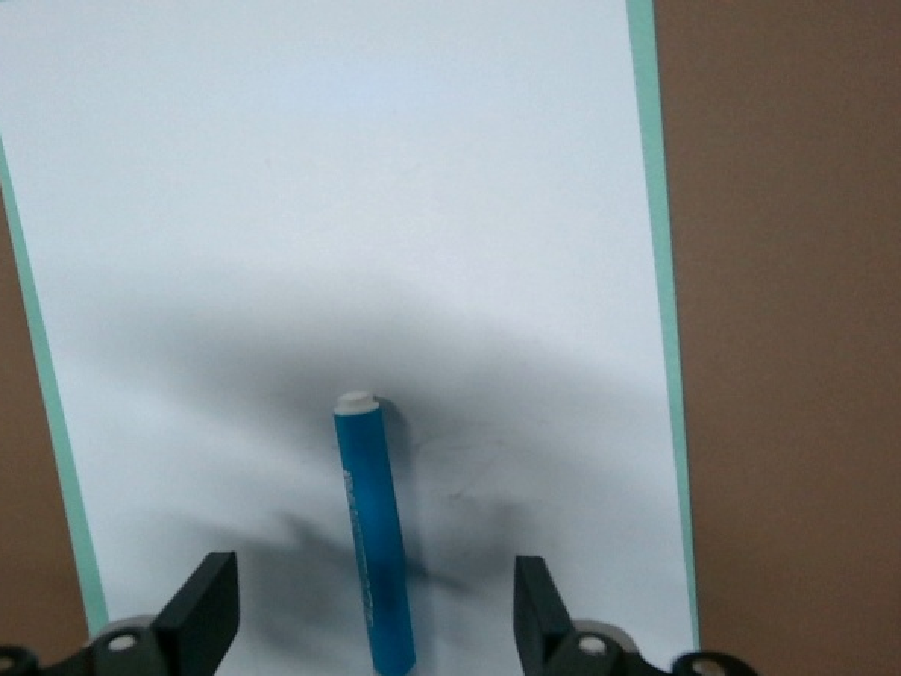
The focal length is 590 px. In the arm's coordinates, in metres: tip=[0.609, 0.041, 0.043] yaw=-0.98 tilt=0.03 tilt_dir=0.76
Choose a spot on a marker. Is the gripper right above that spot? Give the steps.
Marker: at (379, 553)
Spot straight below the gripper: (386, 537)
Offset right in the picture ≈ -0.002 m
Offset up in the picture ≈ -0.006 m
Picture right, in the arm's axes = (cos(yaw), sin(yaw)) = (cos(-0.98), sin(-0.98)) = (0.557, -0.830)
Picture up, in the arm's axes = (-sin(yaw), cos(yaw)) = (0.830, 0.557)
Move = offset right × picture right + offset up × picture up = -0.002 × (0.557, -0.830) + (-0.006) × (0.830, 0.557) = (-0.006, -0.002) m
Target = tip + move = (0.609, 0.041) + (-0.006, -0.002) = (0.603, 0.039) m
Distance to move = √((-0.006)² + (-0.002)²) = 0.006 m
Lined up (within 0.02 m)? 0.006 < 0.02, so yes
